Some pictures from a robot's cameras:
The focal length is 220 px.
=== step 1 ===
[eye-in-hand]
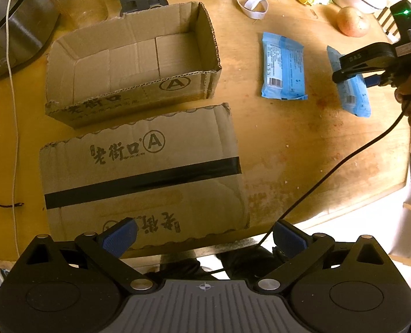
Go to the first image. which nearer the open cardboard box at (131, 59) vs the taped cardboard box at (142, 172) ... the taped cardboard box
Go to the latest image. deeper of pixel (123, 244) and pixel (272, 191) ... pixel (272, 191)
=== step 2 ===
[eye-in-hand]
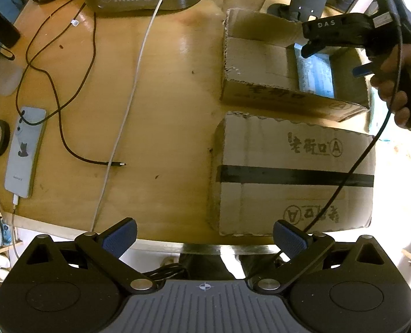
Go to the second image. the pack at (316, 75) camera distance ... 298 millimetres
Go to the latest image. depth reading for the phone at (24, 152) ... 273 millimetres
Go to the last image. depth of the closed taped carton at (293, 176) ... 225 millimetres
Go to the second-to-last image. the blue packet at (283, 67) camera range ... 303 millimetres
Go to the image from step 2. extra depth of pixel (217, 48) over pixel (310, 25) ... 139 millimetres
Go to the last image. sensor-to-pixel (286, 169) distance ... 224 millimetres
